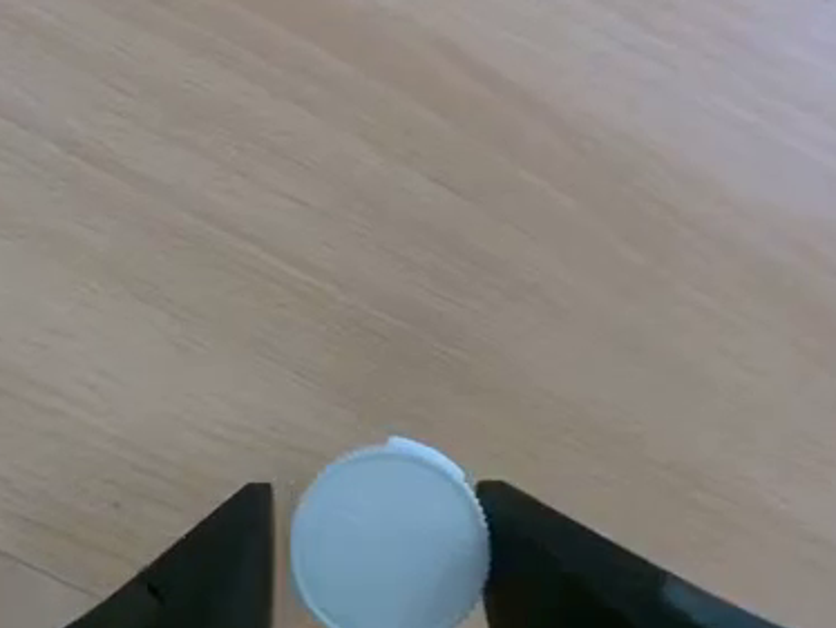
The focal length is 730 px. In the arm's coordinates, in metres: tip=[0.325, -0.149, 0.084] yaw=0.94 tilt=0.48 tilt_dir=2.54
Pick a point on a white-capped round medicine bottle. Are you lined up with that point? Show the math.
White-capped round medicine bottle: pixel (385, 548)
Where the gripper would land: (391, 516)
Error right in the picture ≈ -0.001 m
Error up in the picture ≈ -0.003 m
Picture right, in the arm's axes = (cos(yaw), sin(yaw)) = (cos(0.94), sin(0.94)) = (0.590, 0.808)
Picture up, in the arm's axes = (-sin(yaw), cos(yaw)) = (-0.808, 0.590)
Move = error right · picture right + error up · picture up = -0.001 · (0.590, 0.808) + (-0.003) · (-0.808, 0.590) = (0.002, -0.003) m
Goal = tip + move = (0.325, -0.149) + (0.002, -0.003) = (0.327, -0.152) m
Length of the move = √(0.002² + (-0.003)²) = 0.004 m
Lined up (within 0.02 m)? 0.004 < 0.02, so yes
